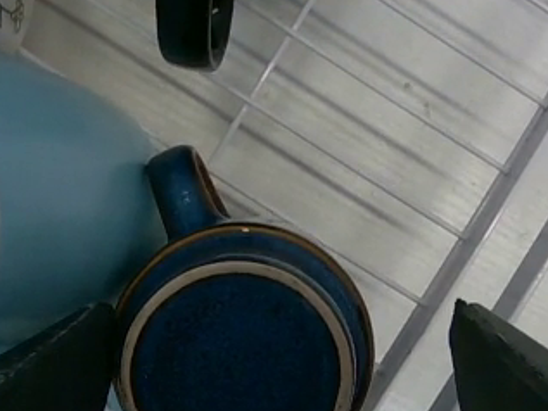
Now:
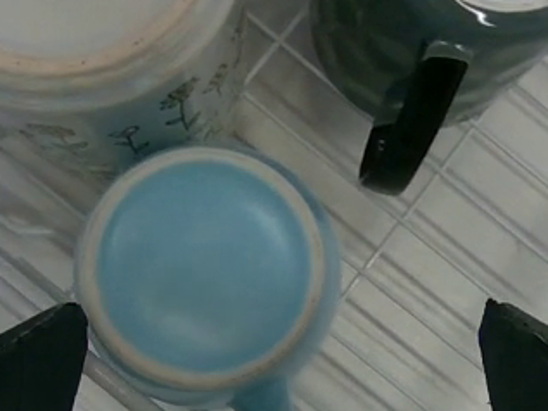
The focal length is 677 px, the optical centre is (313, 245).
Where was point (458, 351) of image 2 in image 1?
[364, 242]
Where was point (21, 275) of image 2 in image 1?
out of view
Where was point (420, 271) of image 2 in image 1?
[310, 155]
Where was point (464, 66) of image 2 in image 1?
out of view
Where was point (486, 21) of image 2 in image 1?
out of view
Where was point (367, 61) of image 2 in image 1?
out of view
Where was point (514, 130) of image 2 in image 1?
out of view
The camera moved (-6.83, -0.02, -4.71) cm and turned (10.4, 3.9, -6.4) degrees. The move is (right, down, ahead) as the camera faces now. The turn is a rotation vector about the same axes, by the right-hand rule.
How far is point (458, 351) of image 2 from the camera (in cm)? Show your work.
Match in image 1: (364, 242)
Lens distortion: small
Corrected for the turn = (364, 242) rotated by (-10.4, -3.9, 6.4) degrees = (311, 369)
Parallax in x = 311 − 458 = -147 px
Pixels from centre = 311 − 313 = -2 px
Depth = (focal length × move right − pixels from centre × move ahead) ÷ parallax = (677 × (-6.83) − (-2) × (-4.71)) ÷ (-147) = (-4623.91 − 9.42) ÷ (-147) = -4633.33 ÷ (-147) = 31.5 cm
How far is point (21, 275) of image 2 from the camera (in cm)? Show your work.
Match in image 1: out of view, so can't triangulate
Depth ≈ 29.6 cm
